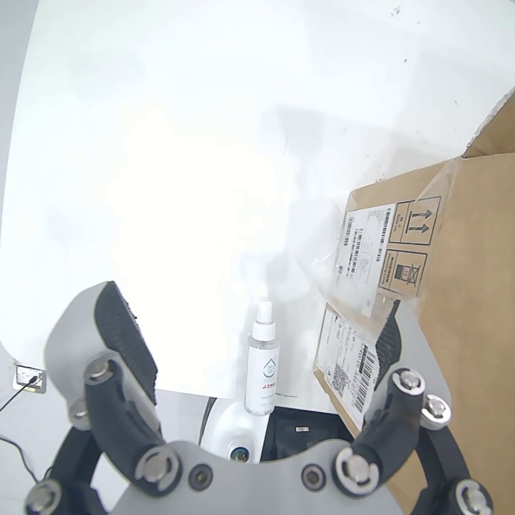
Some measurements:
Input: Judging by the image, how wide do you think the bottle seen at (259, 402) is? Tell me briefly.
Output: 0.035 meters wide.
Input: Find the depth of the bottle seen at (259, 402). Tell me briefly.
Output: Somewhere near 0.316 meters.
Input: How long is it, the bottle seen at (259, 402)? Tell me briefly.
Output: It's 0.141 meters long.
